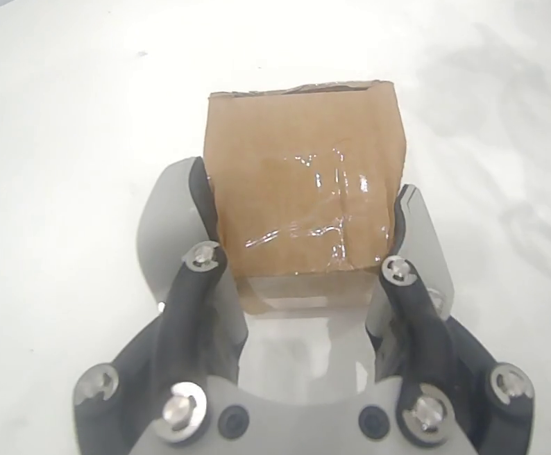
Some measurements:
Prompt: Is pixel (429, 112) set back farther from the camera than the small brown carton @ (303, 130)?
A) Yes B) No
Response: A)

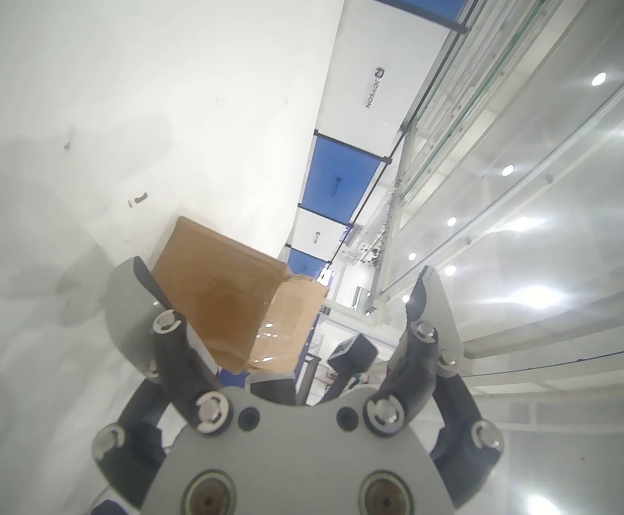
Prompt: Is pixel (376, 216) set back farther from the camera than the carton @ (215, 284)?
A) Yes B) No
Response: A)

